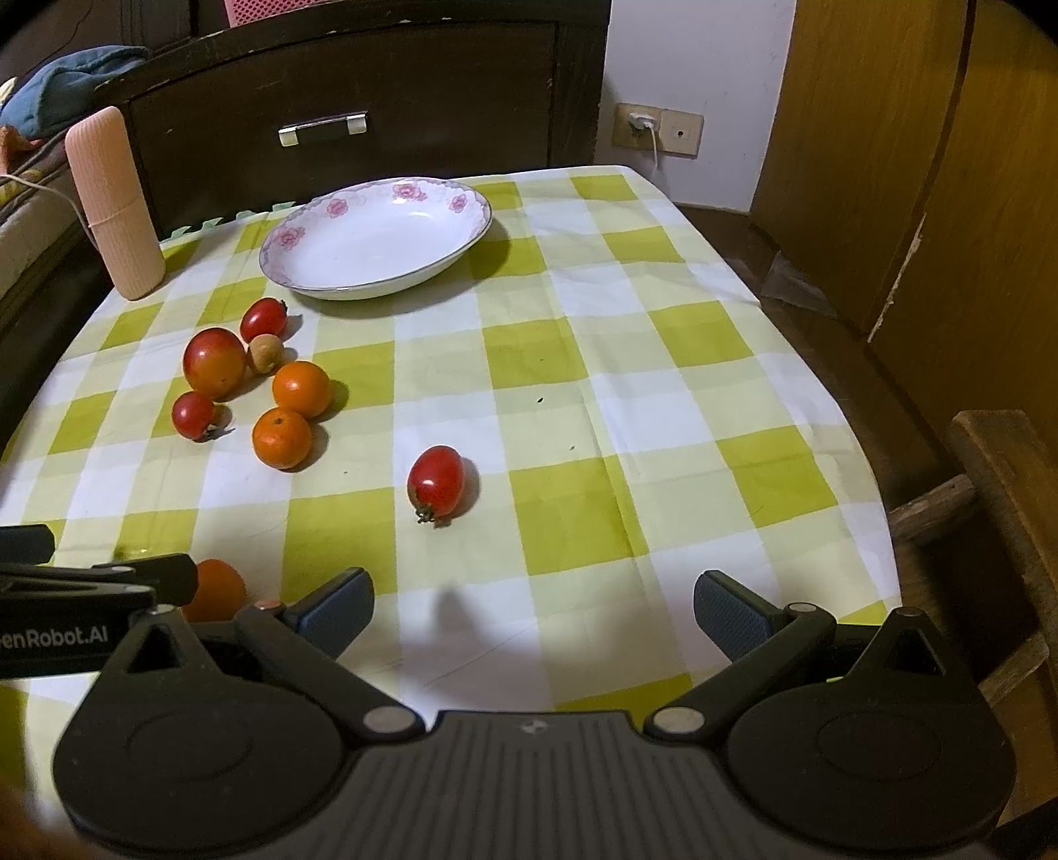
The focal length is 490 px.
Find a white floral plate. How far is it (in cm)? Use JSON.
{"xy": [369, 240], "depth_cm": 36.4}
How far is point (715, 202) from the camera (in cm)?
87.5
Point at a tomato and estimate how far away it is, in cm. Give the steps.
Pixel: (435, 479)
Endpoints: (430, 448), (441, 518)
Span in pixels = sqrt((441 - 430)**2 + (518 - 448)**2) = 71 px
Actual span ~ 3.2 cm
Depth = focal length * actual span / span in pixels = 490 * 3.2 / 71 = 22.1 cm
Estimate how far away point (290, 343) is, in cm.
29.9
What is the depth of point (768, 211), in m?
0.815
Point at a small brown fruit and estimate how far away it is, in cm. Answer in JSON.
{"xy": [266, 347], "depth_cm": 26.8}
